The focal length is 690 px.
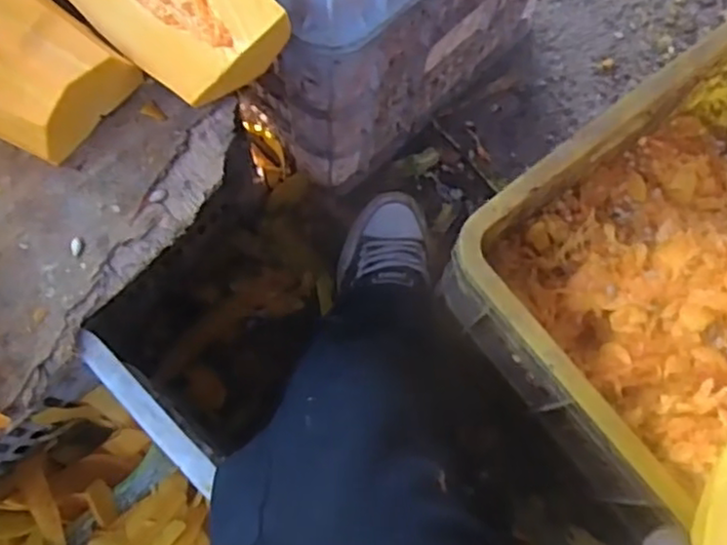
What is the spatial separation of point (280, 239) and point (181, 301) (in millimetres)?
126

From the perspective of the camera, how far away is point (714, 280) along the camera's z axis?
1.608 feet

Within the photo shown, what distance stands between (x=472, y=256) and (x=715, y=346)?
0.174 meters

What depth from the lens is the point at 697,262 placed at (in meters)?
0.494

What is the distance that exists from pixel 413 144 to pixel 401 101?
88 mm

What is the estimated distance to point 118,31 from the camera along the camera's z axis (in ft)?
1.448

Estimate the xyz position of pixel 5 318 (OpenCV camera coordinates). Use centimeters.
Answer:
(-22.2, 2.8, 41.2)

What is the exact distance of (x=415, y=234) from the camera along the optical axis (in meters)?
0.711

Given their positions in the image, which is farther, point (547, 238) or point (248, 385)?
point (248, 385)

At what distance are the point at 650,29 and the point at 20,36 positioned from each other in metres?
0.715

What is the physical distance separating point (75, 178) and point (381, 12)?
0.795 feet

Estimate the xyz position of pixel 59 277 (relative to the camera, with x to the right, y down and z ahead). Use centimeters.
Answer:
(-19.2, 0.3, 42.1)

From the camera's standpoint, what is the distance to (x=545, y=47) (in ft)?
2.751

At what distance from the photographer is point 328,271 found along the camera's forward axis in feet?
2.429

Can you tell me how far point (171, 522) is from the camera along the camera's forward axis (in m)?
0.522

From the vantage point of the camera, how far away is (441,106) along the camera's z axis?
80.2 cm

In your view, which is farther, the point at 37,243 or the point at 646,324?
the point at 646,324

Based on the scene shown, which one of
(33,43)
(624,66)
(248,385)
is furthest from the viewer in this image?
(624,66)

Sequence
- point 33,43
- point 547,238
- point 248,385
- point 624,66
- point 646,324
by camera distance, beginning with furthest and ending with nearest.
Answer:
point 624,66, point 248,385, point 547,238, point 646,324, point 33,43

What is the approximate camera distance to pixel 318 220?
761 mm

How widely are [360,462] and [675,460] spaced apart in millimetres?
245

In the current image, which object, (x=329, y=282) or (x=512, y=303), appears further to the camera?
(x=329, y=282)

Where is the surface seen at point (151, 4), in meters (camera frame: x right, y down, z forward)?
(-0.138, -0.173, 0.440)
